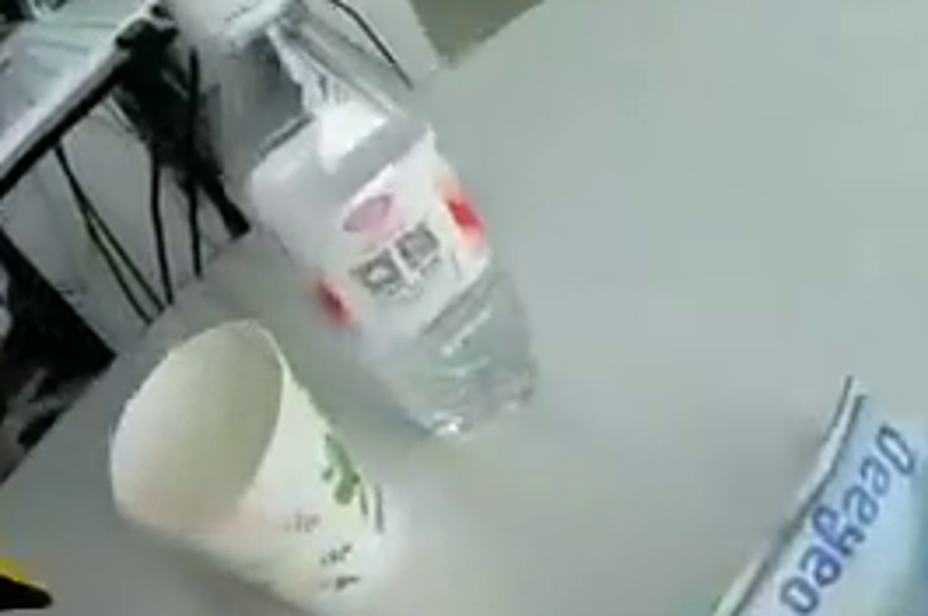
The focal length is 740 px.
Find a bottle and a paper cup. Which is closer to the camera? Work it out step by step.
Bottle: at (330, 152), depth ≈ 17.3 cm
Paper cup: at (229, 463), depth ≈ 21.2 cm
Depths: 17.3 < 21.2
Answer: bottle
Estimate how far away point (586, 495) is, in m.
0.226
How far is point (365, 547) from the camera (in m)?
0.215
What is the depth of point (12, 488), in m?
0.331
